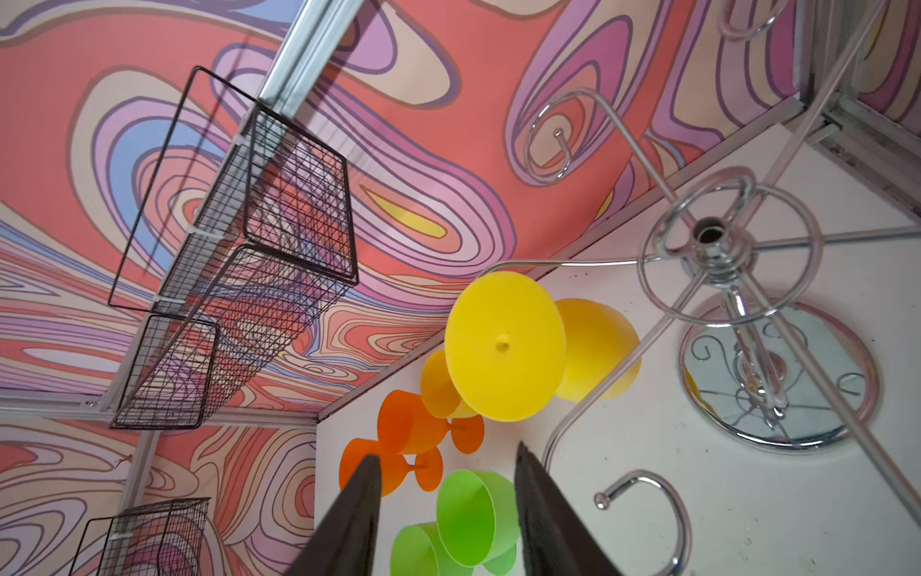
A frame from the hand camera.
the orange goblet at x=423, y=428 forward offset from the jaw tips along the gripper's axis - 26.3 cm
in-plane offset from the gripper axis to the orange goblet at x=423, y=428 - left by 2.1 cm, down by 28.5 cm
